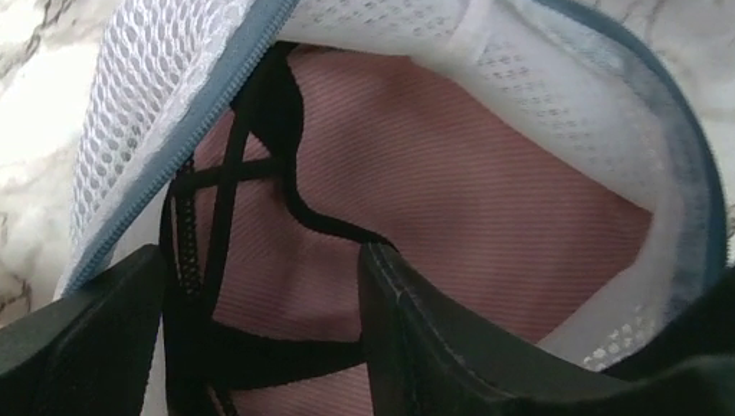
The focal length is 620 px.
The point at [635, 81] — depth? Roughly is fine.
around 7 inches

The point at [501, 213] — depth? Roughly is fine.
around 8 inches

The point at [468, 317] — depth? Roughly is fine.
around 4 inches

The point at [509, 379] — depth? Roughly is fine.
around 3 inches

The point at [396, 228] — depth? Roughly is fine.
around 8 inches

